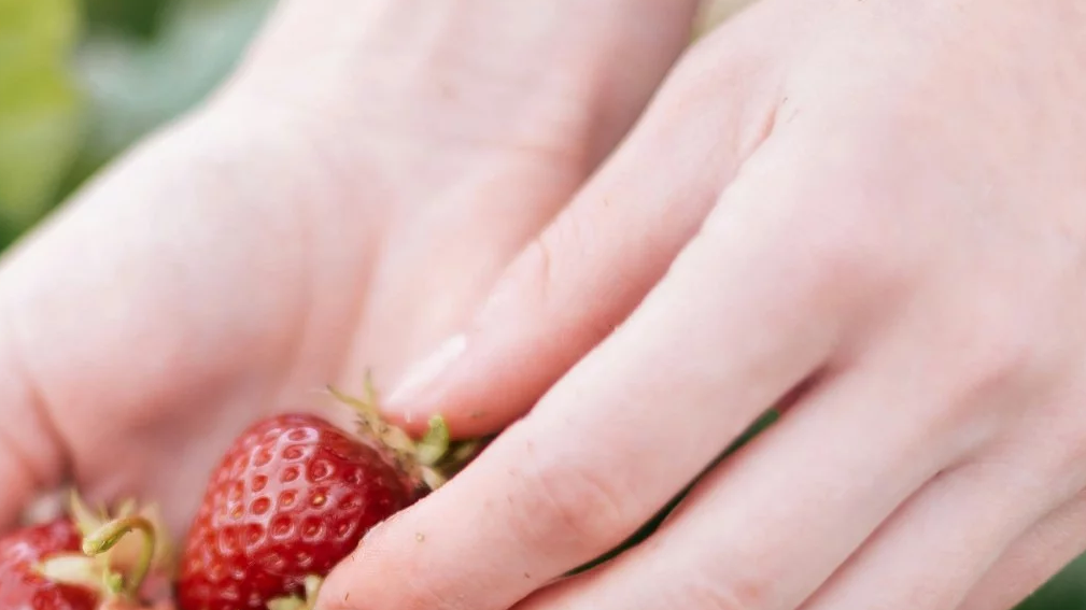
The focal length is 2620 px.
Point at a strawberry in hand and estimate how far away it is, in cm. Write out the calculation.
Position in the image: (297, 508)
Edges: (175, 597), (439, 417)
Apparent size = √((439 - 175)² + (597 - 417)²) = 320 px
True size ≈ 4.3 cm
Distance from the camera = focal length · true size / apparent size = 2620 · 4.3 / 320 = 35.2 cm
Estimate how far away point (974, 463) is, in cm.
30.6
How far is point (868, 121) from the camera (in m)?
0.29
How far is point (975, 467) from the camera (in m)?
0.31
